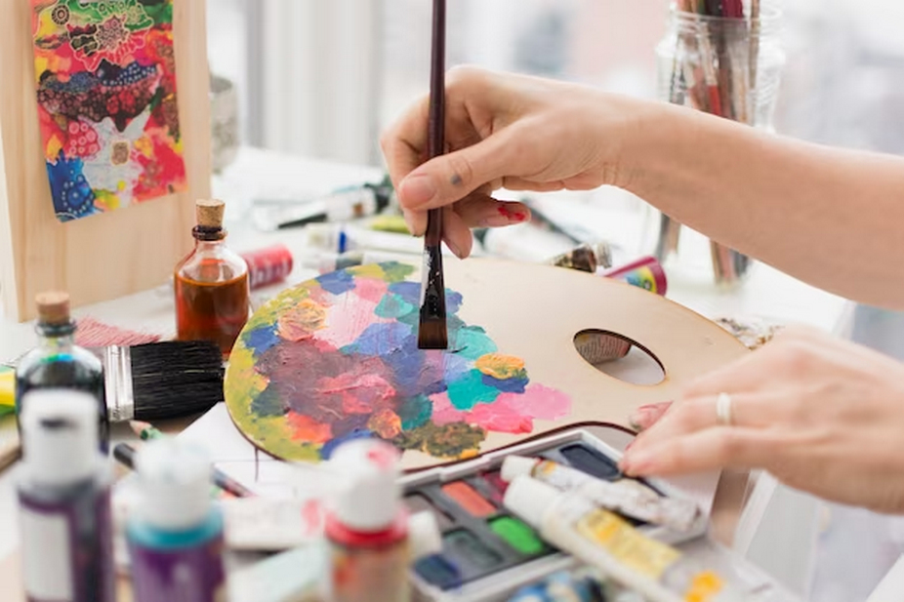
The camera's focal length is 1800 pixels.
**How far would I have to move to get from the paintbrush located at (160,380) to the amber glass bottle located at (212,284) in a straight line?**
around 0.08 m

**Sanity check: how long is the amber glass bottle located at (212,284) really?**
around 0.09 m

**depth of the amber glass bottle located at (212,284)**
around 1.05 m

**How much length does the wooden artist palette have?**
around 0.28 m

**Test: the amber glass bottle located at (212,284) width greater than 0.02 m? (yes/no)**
yes

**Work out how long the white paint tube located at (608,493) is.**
around 0.10 m

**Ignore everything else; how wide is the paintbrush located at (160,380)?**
around 0.04 m

